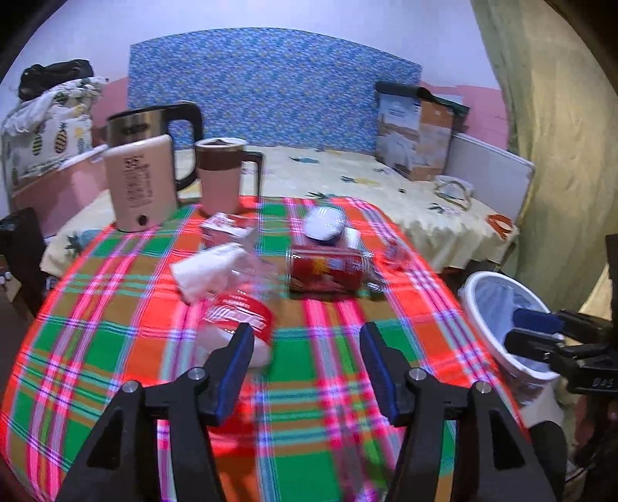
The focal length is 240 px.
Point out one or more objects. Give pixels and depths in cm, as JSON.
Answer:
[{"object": "crushed red can", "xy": [328, 270], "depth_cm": 24.5}, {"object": "pink kettle", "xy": [139, 182], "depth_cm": 30.5}, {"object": "cardboard box", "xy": [417, 131], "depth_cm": 103.7}, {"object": "steel kettle", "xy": [155, 124], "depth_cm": 29.3}, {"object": "small red-white carton", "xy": [224, 228], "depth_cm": 30.2}, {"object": "white bin", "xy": [502, 321], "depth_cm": 35.4}]

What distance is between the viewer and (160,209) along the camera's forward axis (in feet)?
1.183

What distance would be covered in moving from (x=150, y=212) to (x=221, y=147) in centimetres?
16.7

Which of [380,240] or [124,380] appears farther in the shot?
[380,240]

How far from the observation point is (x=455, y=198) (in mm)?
1037

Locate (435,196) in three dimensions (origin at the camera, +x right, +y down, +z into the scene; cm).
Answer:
(62.3, -33.6, 98.4)

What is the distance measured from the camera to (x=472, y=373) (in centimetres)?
18.9

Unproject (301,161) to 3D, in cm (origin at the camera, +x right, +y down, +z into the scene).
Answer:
(-1.8, -55.0, 116.4)

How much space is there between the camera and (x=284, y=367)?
0.630 ft

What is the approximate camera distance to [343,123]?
1.338 metres

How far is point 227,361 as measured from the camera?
0.273 feet

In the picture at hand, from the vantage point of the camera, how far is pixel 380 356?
88mm

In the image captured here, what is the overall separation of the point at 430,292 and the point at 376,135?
4.954 ft

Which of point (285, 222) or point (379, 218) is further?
point (379, 218)

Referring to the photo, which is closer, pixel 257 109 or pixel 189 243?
pixel 189 243

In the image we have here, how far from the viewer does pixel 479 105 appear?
0.899 metres

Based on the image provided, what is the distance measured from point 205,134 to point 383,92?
112.6 cm

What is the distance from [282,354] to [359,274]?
0.114 meters
